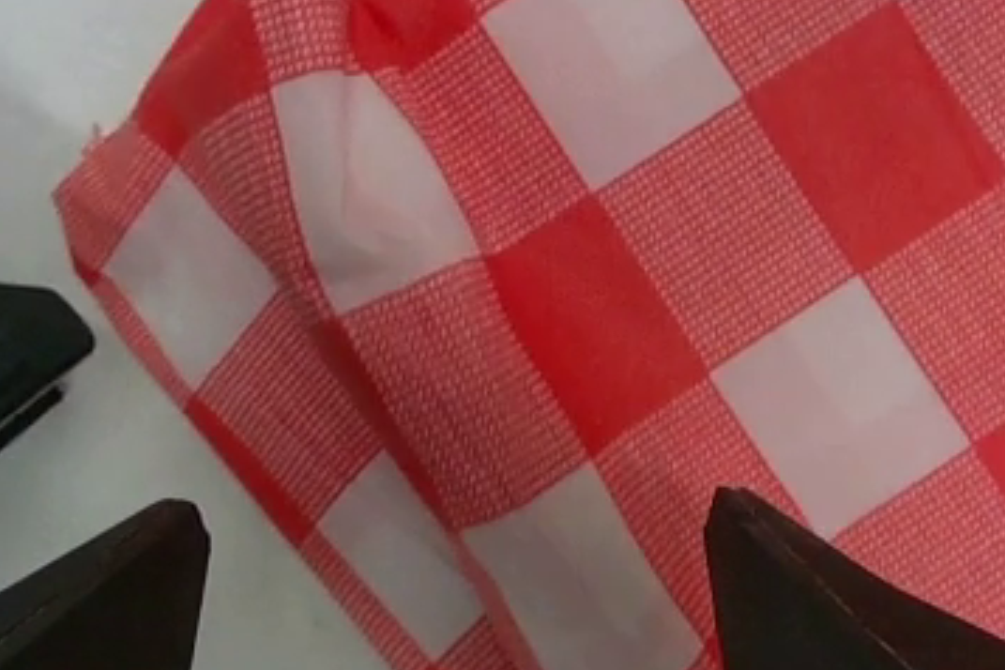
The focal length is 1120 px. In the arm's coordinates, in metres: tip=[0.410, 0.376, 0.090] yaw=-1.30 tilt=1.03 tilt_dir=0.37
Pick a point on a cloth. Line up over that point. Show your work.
Cloth: pixel (834, 102)
Going straight down, the gripper lands at: (460, 521)
Gap right in the picture ≈ 0.057 m
Gap up in the picture ≈ 0.065 m
Picture right, in the arm's axes = (cos(yaw), sin(yaw)) = (cos(-1.30), sin(-1.30)) = (0.267, -0.964)
Picture up, in the arm's axes = (-sin(yaw), cos(yaw)) = (0.964, 0.267)
Move = gap right × picture right + gap up × picture up = 0.057 × (0.267, -0.964) + 0.065 × (0.964, 0.267) = (0.078, -0.038) m
Goal = tip + move = (0.410, 0.376) + (0.078, -0.038) = (0.488, 0.338) m
Length of the move = √(0.078² + (-0.038)²) = 0.087 m
Lined up before the move (within 0.02 m)? 0.087 ≥ 0.02, so no
